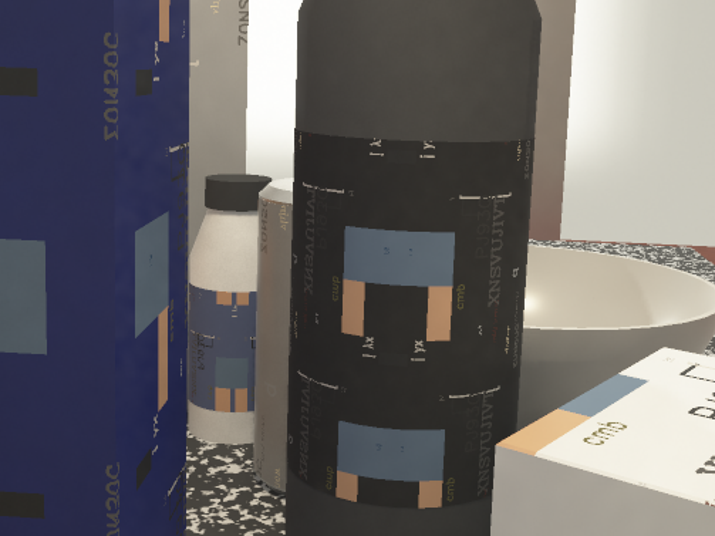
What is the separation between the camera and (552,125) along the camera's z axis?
100.06 inches

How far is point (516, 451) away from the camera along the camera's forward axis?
10.44 inches

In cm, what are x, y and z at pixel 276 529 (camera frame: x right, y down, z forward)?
(-3.0, 9.6, 38.3)

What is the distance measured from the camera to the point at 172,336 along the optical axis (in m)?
0.257

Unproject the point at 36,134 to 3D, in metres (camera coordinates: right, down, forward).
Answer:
(-0.063, -0.026, 0.199)

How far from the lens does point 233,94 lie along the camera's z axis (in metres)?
0.475

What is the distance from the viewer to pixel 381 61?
0.940 ft

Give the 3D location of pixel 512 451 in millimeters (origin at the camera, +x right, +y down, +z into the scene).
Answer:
(40, 47, 266)

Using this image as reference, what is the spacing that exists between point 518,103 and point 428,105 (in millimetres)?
30

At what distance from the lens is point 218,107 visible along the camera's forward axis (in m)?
0.473

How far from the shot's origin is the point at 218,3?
46.4 centimetres

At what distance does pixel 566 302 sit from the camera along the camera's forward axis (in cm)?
59.3

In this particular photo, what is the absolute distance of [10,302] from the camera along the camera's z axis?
206 mm
